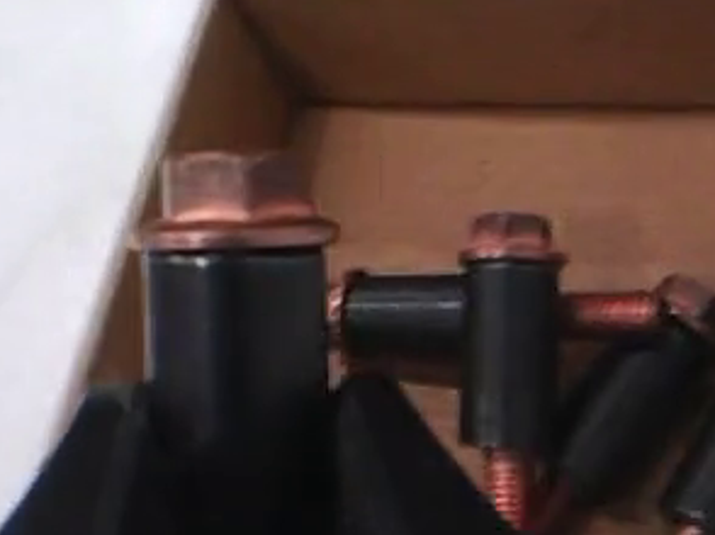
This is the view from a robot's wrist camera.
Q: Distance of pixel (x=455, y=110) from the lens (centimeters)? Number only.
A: 28.9
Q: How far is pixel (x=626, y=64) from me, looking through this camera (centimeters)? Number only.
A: 26.4
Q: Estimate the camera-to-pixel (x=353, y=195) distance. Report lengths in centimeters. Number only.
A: 28.3
